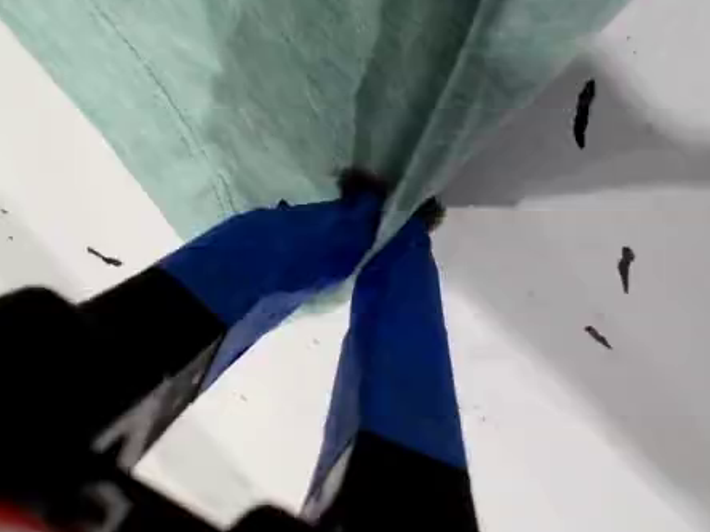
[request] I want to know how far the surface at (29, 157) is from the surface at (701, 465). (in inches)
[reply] 7.0
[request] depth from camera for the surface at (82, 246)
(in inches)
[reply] 8.7
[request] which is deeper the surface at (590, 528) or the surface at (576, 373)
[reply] surface at (590, 528)
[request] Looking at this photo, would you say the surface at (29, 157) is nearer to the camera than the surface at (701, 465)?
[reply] nope
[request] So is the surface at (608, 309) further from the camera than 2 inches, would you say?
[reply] yep
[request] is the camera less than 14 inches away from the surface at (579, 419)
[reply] yep
